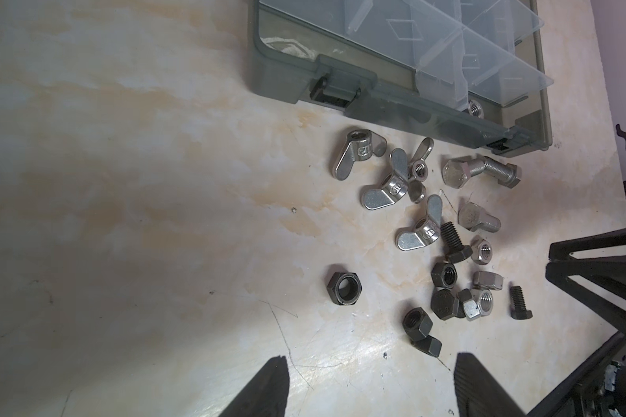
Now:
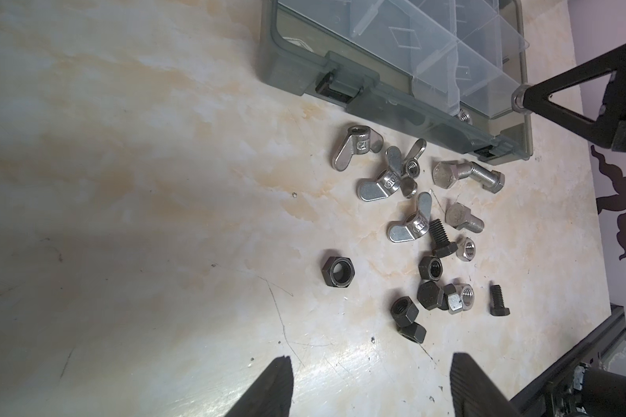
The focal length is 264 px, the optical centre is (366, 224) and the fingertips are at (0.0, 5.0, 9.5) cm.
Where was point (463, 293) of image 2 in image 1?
[481, 298]
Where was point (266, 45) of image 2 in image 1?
[253, 55]
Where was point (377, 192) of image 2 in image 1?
[382, 199]
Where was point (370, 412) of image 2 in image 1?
out of view
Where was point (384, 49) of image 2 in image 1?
[383, 43]
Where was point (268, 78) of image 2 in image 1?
[258, 88]
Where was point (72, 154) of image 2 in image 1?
[57, 189]
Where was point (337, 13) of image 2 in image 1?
[330, 10]
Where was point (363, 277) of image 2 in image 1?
[372, 290]
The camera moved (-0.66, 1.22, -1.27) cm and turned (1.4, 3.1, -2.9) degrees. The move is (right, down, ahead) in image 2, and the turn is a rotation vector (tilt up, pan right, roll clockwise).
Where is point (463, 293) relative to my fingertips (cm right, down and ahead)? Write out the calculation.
Same point in image 1: (481, 298)
Lens distortion: small
Corrected for the turn = (481, 298) rotated by (-1.4, -3.1, 2.9) degrees = (461, 309)
Disparity in y = 309 - 293 = 16 px
Pixels from centre = 309 - 224 = 85 px
Depth = (focal length × move down - pixels from centre × move ahead) / disparity = (264 × 1.22 - 85 × (-1.27)) / 16 = (322.08 - (-107.95)) / 16 = 430.03 / 16 = 26.9 cm
Right of the camera ≈ 9.8 cm
Down from the camera ≈ 6.6 cm
Offset = (right, down, depth) - fingertips = (9.8, 6.6, 26.9) - (0.0, 5.0, 9.5) = (9.8, 1.6, 17.4) cm
If I closed now, would that point be between the fingertips? no
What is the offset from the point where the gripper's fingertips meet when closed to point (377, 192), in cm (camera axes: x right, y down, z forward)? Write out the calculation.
Same point in image 1: (382, 199)
Lens distortion: small
Corrected for the turn = (382, 199) rotated by (-1.4, -3.1, 2.9) degrees = (369, 206)
Disparity in y = 206 - 192 = 14 px
Pixels from centre = 206 - 224 = -18 px
Depth = (focal length × move down - pixels from centre × move ahead) / disparity = (264 × 1.22 - (-18) × (-1.27)) / 14 = (322.08 - 22.86) / 14 = 299.22 / 14 = 21.4 cm
Right of the camera ≈ 0.8 cm
Down from the camera ≈ -2.4 cm
Offset = (right, down, depth) - fingertips = (0.8, -2.4, 21.4) - (0.0, 5.0, 9.5) = (0.8, -7.4, 11.9) cm
If I closed now, would that point be between the fingertips? no
